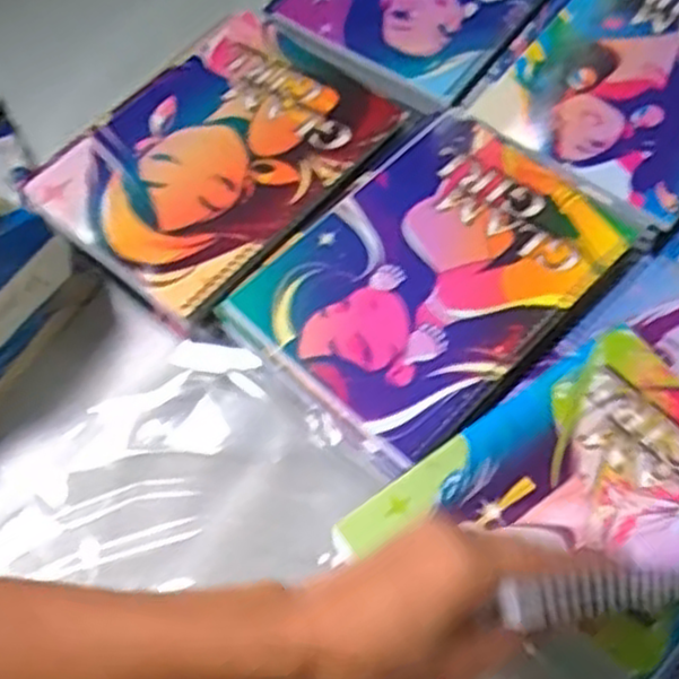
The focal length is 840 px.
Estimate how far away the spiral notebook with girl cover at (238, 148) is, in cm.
53.3
